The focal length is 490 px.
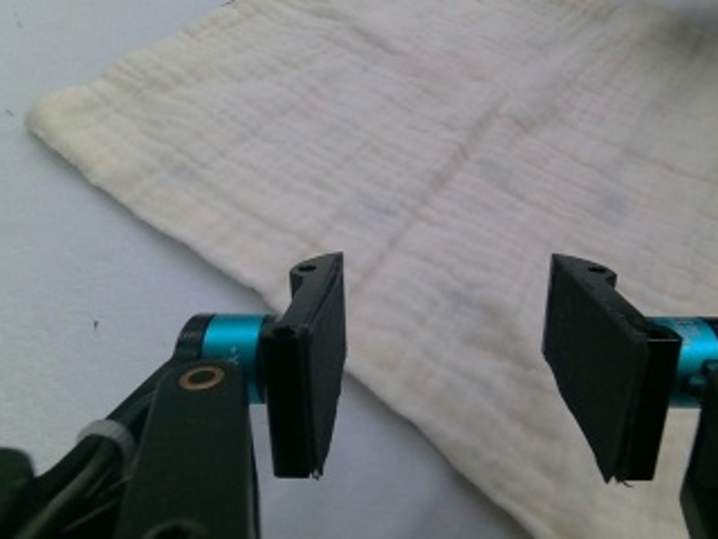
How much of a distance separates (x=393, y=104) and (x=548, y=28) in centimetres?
12.4

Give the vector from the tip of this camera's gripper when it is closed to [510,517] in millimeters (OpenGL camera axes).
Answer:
(20, -56, -9)

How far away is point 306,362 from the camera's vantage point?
75 millimetres

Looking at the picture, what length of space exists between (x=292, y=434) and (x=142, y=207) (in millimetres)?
134

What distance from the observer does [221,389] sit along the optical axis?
68mm

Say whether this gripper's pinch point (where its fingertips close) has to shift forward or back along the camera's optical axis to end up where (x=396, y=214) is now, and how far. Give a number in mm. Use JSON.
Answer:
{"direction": "forward", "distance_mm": 70}

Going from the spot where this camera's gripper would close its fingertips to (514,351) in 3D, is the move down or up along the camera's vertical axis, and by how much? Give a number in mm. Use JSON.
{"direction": "down", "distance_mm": 18}

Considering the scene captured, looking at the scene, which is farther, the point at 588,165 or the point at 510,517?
the point at 588,165

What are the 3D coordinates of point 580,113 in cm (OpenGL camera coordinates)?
(10.6, 7.5, -22.4)

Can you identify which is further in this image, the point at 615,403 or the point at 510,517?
the point at 510,517

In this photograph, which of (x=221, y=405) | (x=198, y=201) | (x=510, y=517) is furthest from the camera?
(x=198, y=201)

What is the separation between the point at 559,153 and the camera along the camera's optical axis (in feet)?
0.676

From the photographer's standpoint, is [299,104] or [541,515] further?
[299,104]

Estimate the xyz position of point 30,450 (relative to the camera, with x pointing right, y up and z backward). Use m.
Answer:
(-0.084, -0.046, -0.131)

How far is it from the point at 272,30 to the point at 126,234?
0.477ft

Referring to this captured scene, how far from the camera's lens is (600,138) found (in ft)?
0.702

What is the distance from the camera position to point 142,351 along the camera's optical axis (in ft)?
0.485

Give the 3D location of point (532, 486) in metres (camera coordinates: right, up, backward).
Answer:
(0.046, -0.058, -0.126)

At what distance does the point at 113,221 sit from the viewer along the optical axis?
0.583ft

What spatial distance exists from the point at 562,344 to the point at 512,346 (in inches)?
2.23

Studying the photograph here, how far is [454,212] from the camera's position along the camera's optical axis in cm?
18.4

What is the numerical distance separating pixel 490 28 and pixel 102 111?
203mm

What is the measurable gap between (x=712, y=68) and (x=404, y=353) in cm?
25.2

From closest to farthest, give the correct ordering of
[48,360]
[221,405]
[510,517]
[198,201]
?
1. [221,405]
2. [510,517]
3. [48,360]
4. [198,201]

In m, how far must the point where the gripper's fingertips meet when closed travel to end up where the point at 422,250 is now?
0.062

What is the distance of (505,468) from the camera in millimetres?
129

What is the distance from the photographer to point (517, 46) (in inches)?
10.19
